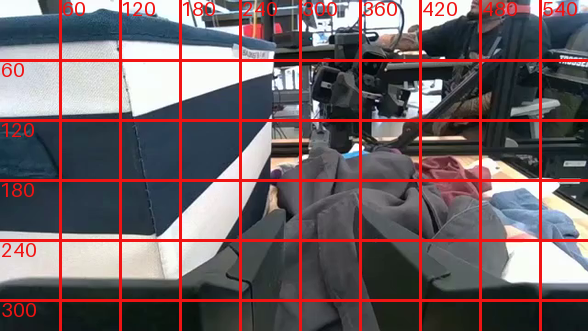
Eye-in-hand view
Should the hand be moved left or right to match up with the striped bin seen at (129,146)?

left

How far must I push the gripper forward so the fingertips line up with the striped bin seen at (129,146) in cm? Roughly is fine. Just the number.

3

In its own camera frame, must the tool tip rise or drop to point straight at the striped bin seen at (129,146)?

up

